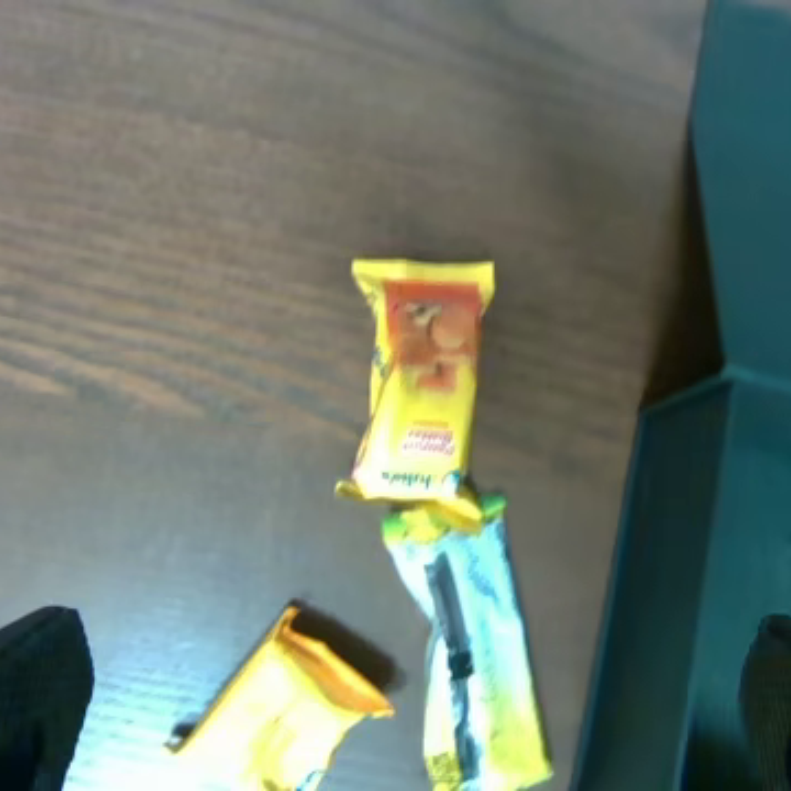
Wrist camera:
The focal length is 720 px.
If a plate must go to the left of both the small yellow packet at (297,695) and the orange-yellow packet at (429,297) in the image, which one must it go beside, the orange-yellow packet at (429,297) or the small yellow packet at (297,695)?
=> the small yellow packet
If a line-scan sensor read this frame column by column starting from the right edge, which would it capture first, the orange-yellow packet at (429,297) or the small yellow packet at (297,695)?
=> the orange-yellow packet
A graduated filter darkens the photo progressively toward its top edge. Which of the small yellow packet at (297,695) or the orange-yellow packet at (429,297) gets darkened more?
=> the orange-yellow packet
